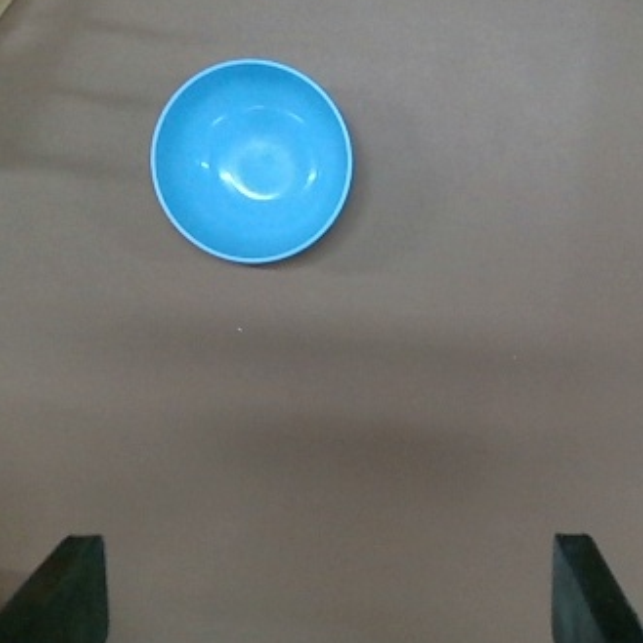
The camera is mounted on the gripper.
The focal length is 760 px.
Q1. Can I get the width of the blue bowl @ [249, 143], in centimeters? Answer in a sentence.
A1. From the image, the width of the blue bowl @ [249, 143] is estimated at 13.6 cm.

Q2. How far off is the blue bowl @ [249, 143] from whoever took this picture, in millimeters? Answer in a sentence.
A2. The range from the camera to the blue bowl @ [249, 143] is 541 mm.

